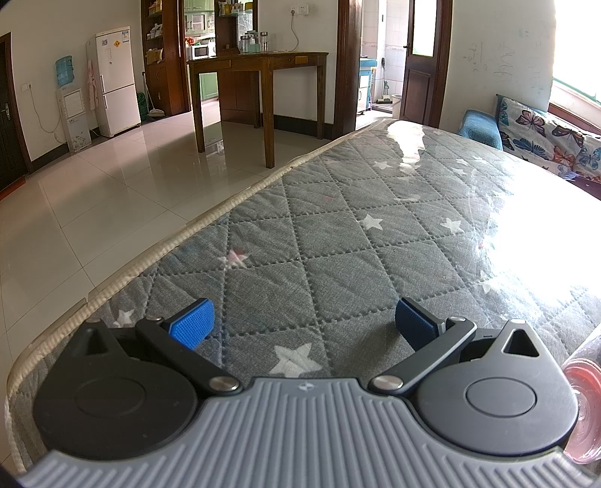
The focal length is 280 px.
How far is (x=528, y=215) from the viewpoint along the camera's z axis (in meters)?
0.27

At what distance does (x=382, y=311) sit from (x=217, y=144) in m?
2.61

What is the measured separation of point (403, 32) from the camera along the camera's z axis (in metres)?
3.14

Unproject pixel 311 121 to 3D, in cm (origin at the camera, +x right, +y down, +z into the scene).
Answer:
(4.8, -109.4, 253.0)

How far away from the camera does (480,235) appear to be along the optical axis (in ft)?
0.77

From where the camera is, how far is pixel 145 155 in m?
2.33

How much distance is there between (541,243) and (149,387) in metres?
0.34

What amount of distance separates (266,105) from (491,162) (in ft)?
5.31

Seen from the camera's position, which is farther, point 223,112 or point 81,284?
point 223,112

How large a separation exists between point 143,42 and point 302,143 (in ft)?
11.09

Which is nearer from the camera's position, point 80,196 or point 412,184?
point 412,184

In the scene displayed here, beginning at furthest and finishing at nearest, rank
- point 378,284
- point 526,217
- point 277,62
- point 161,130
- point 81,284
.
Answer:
point 161,130, point 277,62, point 81,284, point 526,217, point 378,284

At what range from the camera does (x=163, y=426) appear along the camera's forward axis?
0.04m

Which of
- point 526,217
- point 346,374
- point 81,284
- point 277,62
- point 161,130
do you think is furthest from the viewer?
point 161,130

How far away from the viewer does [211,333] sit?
0.504 feet

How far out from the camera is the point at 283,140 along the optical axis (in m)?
2.51

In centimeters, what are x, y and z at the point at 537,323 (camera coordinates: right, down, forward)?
(17.3, 6.5, 15.0)

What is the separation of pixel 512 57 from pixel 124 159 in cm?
347.9

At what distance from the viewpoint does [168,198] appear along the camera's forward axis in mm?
1677

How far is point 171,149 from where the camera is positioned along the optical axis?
241.5cm

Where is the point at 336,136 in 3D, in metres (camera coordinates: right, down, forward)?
(0.276, -0.934, 2.515)

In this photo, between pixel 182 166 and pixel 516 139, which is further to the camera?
pixel 182 166

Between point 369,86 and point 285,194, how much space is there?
3.57 meters
